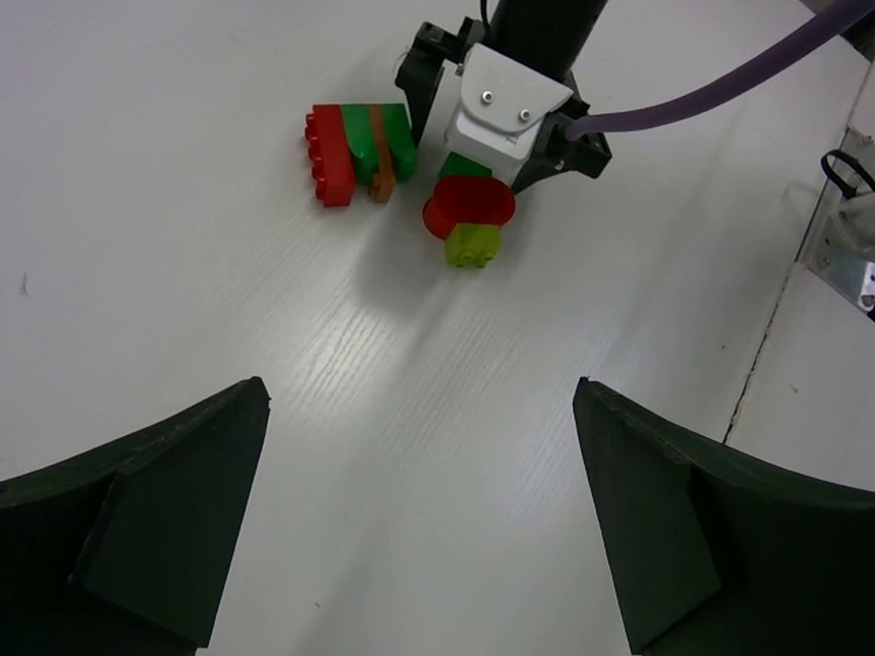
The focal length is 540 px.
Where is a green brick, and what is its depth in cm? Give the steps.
Position in the image: (472, 245)
Edges: (444, 243), (499, 247)
Size in pixels = √((499 − 444)² + (247 − 243)²) = 55 px
Actual size ≈ 4.0 cm
Distance = focal length × actual size ÷ size in pixels = 540 × 4.0 ÷ 55 = 39.3 cm
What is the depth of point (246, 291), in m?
0.354
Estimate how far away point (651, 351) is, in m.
0.434
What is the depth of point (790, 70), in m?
0.580
